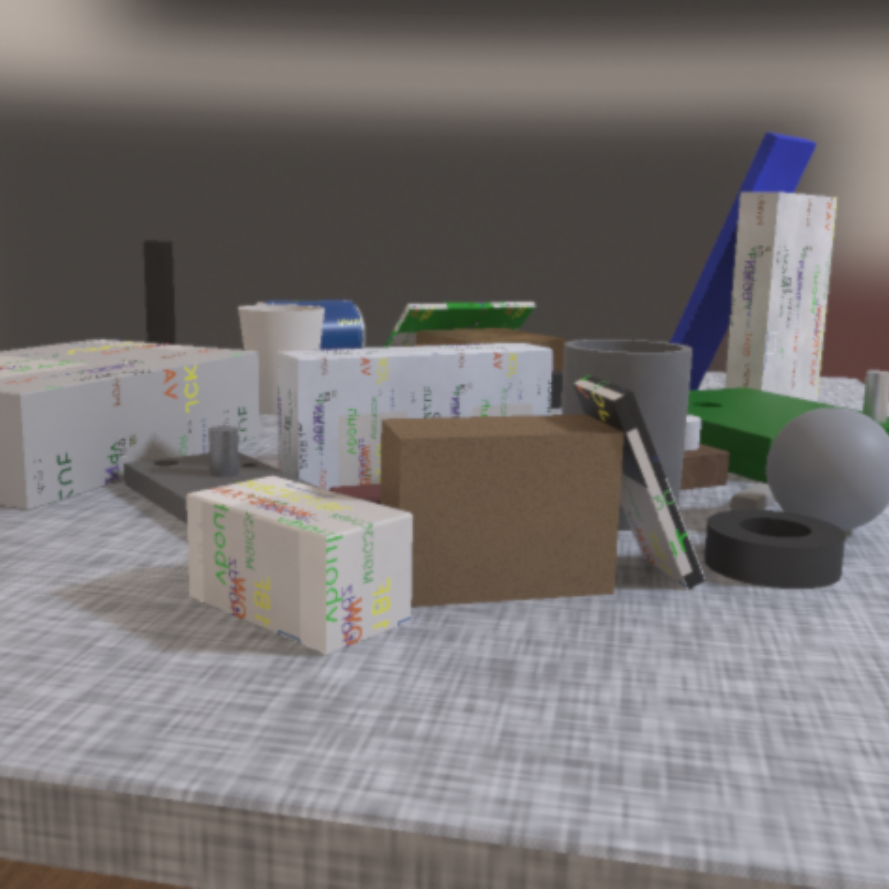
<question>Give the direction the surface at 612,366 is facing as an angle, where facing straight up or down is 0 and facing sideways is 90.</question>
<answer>90°</answer>
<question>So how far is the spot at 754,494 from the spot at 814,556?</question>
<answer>13.1 centimetres</answer>
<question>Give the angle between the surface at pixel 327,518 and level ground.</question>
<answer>0°</answer>
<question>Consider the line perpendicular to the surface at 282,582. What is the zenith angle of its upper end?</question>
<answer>90°</answer>
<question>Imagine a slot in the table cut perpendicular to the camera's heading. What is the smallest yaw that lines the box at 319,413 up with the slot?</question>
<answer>27°</answer>
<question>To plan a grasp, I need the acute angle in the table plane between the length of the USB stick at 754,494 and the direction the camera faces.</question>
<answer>37°</answer>
